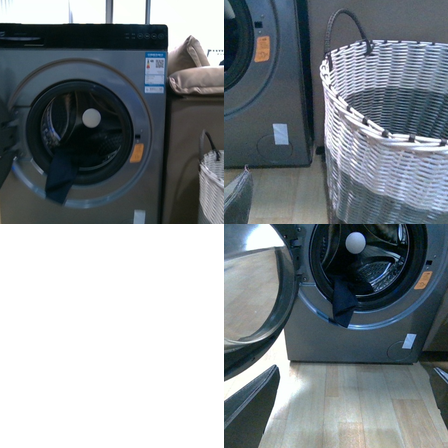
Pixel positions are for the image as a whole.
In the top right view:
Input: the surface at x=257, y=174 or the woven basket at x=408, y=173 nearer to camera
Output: The closer one is the woven basket at x=408, y=173.
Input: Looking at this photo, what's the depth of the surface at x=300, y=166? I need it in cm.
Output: I'd say 80.3 centimetres.
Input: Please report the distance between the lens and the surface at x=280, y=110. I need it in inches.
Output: About 27.3 inches.
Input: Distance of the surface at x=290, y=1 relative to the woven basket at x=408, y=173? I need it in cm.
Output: It comes to 43.8 centimetres.
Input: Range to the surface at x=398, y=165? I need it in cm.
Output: 31.9 centimetres or so.
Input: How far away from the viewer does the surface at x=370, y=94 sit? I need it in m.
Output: The surface at x=370, y=94 sits about 0.656 metres away.
